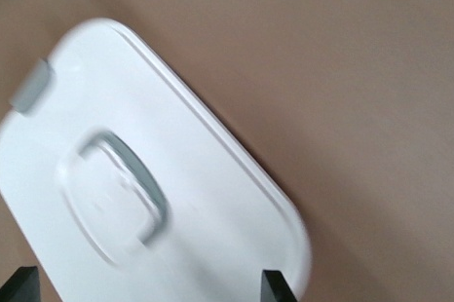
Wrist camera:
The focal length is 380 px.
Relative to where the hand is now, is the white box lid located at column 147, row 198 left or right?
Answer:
left
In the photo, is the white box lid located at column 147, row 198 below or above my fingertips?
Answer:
above
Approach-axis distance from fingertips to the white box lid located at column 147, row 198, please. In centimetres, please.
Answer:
20.0 centimetres
